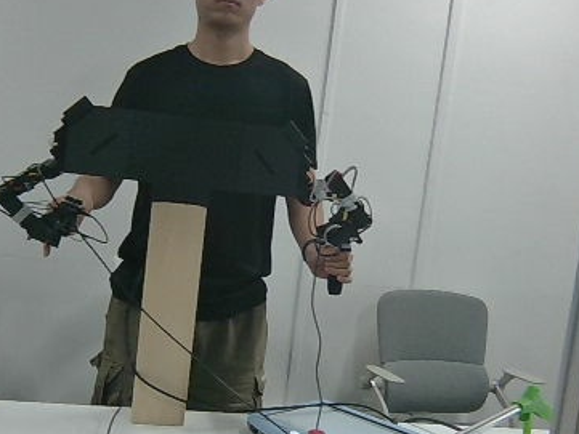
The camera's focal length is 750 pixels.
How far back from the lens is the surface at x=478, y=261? I'd say 2.82 metres.
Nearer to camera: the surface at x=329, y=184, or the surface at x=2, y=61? It looks like the surface at x=329, y=184 is nearer.
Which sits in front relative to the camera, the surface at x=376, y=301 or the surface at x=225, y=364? That would be the surface at x=225, y=364.
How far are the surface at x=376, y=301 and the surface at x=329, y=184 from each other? The distance is about 1.47 metres.
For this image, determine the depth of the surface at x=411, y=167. That's 2.74 metres.
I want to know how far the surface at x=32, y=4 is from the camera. About 2.42 metres from the camera.
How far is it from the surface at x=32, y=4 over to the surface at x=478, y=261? Roughly 1.80 metres in a straight line.
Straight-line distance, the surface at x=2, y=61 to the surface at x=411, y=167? I'd say 1.44 metres.
